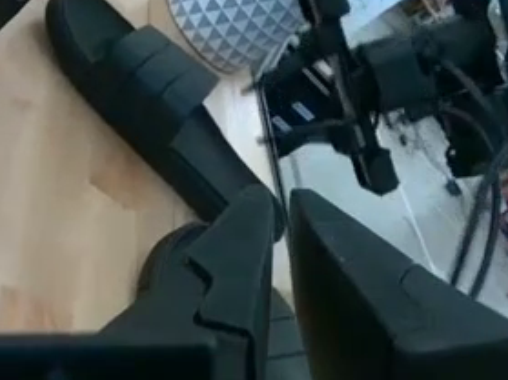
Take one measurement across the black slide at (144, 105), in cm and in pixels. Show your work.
Physical size ~ 7.4 cm
Opposite edges: (117, 132), (191, 60)
Size in the image = sqrt((191 - 117)**2 + (132 - 60)**2) = 103 px
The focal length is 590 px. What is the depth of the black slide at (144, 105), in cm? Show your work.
Distance = focal length * physical size / size in the image = 590 * 7.4 / 103 = 42.4 cm
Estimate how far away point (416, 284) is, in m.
0.068
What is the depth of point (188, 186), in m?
0.421
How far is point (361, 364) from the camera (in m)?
0.064
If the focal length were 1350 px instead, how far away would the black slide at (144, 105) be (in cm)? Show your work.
Distance = focal length * physical size / size in the image = 1350 * 7.4 / 103 = 97.0 cm
